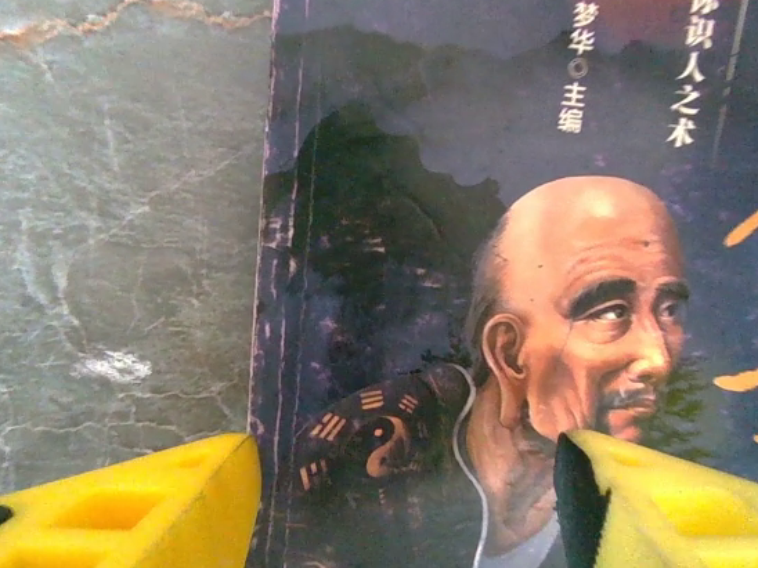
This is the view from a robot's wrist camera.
(1) Along the gripper's forward direction, how far do the fingertips have left to the book, in cm?
Solution: 2.2 cm.
(2) Camera frame question: should the TCP go up or down to point at the book?
A) down B) up
Solution: B) up
(3) sideways move needed to align with the book?
A) left by 2.7 cm B) right by 2.7 cm
Solution: B) right by 2.7 cm
